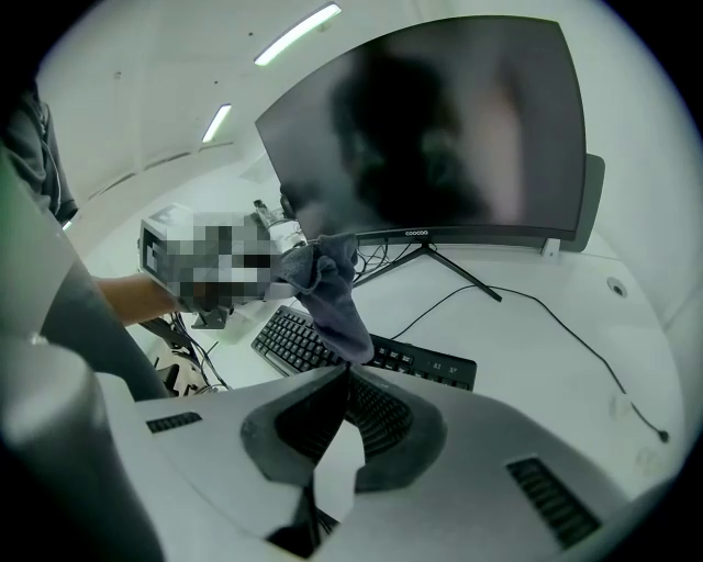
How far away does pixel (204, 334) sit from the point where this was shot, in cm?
45.9 centimetres
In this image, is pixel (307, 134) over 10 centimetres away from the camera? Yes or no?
yes
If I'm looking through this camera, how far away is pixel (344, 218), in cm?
35.6 centimetres
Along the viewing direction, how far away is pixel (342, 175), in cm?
28.9 centimetres
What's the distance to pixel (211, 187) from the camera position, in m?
2.837 metres
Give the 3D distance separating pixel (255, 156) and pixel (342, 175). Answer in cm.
452.0 centimetres
